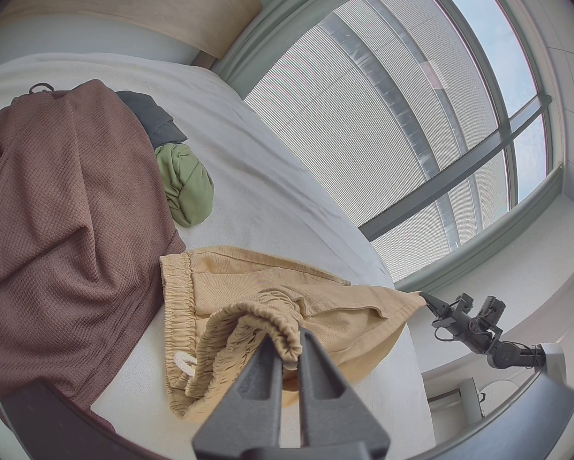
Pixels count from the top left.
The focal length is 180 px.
Work out how far the spot at pixel 389,384 is from the spot at pixel 340,154. In m, please.

1.248 meters

What's the depth of the spot at pixel 345,216 in this frame (m)?

1.190 meters

Estimate the camera's range to the spot at pixel 149,175. In m, please.

0.179 meters

Which object has the greater depth, the spot at pixel 257,78 or the spot at pixel 359,169?

the spot at pixel 359,169

Need depth of the spot at pixel 389,384 from the camera. In m, please.

0.384 meters

From the viewpoint of this shot, is the spot at pixel 340,154 under 3 meters away?

yes

What's the 3D distance the spot at pixel 149,175 to the spot at pixel 257,78 (m)?

1.047 meters

I want to know how far the spot at pixel 374,108 is from the camera. In m, please.

0.965 meters

